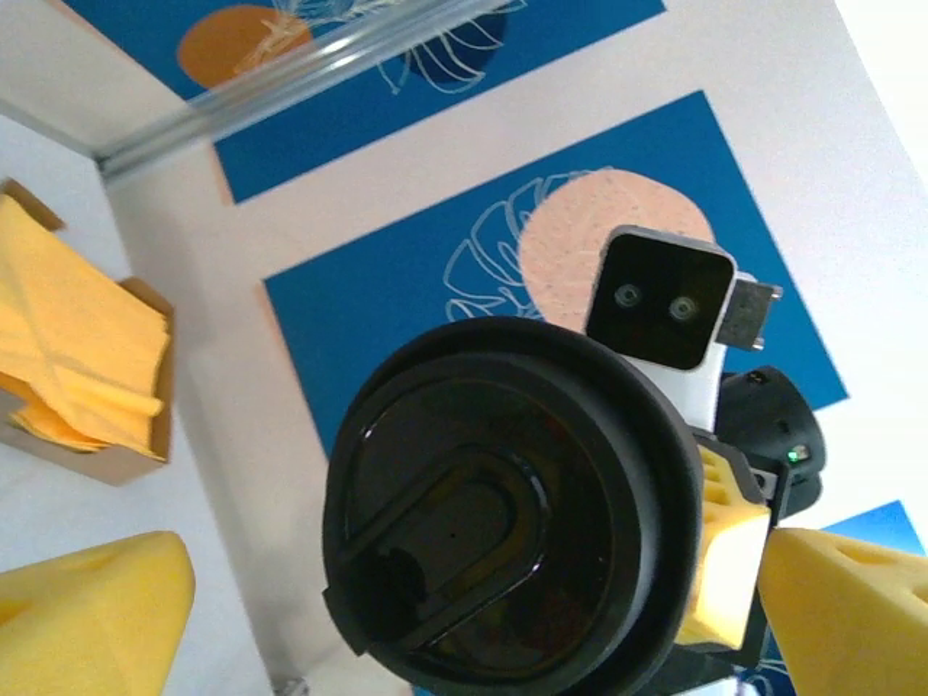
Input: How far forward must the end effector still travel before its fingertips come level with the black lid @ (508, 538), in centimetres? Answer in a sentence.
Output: The remaining forward travel before the fingers are even with the black lid @ (508, 538) is 1.3 cm.
